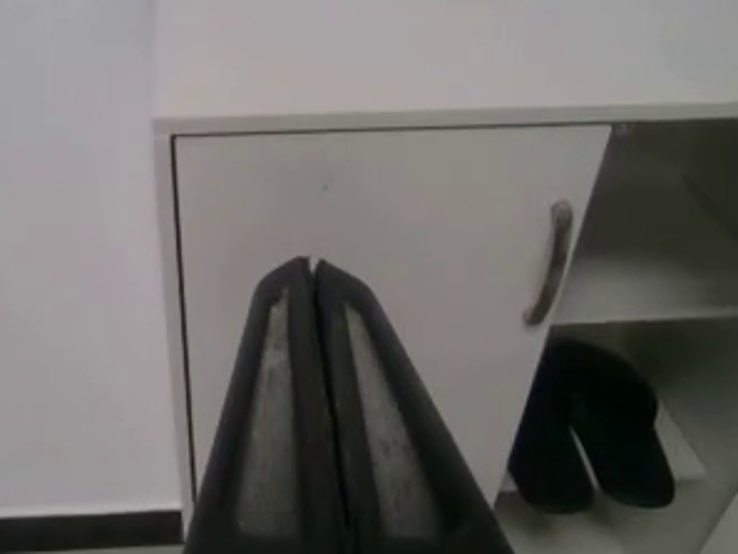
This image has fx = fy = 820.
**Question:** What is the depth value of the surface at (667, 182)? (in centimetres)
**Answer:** about 83.2 centimetres

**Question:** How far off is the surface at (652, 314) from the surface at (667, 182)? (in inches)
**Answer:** about 9.0 inches

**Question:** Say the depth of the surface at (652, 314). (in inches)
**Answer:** about 25.6 inches

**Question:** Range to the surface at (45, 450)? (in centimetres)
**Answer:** about 91.1 centimetres

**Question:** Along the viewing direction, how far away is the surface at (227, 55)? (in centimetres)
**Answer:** about 46.1 centimetres

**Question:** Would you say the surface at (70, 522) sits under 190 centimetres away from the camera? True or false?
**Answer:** true

